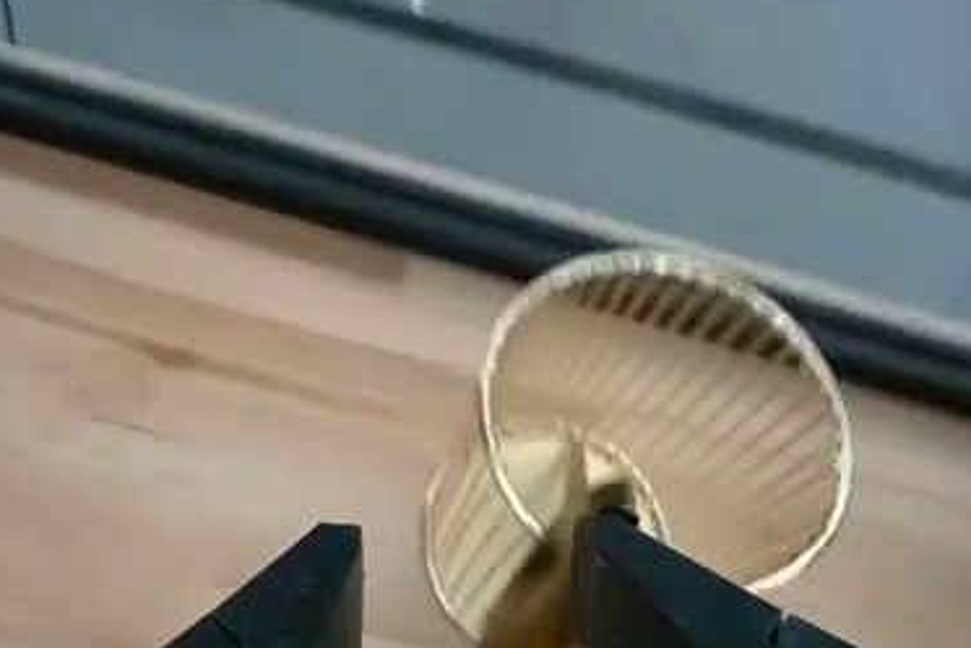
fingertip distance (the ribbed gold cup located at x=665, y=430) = 20.3 centimeters
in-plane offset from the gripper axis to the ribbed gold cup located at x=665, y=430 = right by 8.3 centimeters and down by 5.9 centimeters
